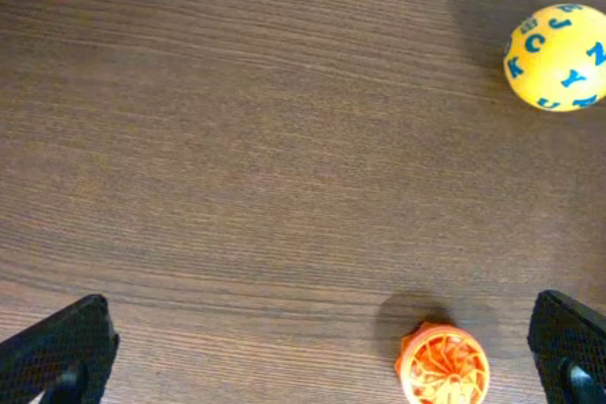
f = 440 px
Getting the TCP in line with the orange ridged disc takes 2.6 inches to the right and 5.6 inches down.
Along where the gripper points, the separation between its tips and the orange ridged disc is 4.0 inches.
